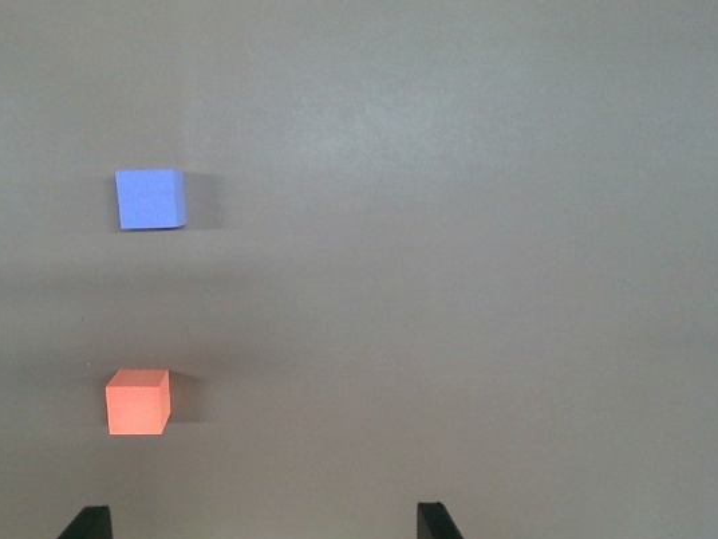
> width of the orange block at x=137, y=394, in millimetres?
70 mm
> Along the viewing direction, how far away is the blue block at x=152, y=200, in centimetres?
54.3 cm
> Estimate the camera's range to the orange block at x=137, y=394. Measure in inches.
23.5 in
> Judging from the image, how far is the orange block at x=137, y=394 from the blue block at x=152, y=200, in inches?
8.7 in
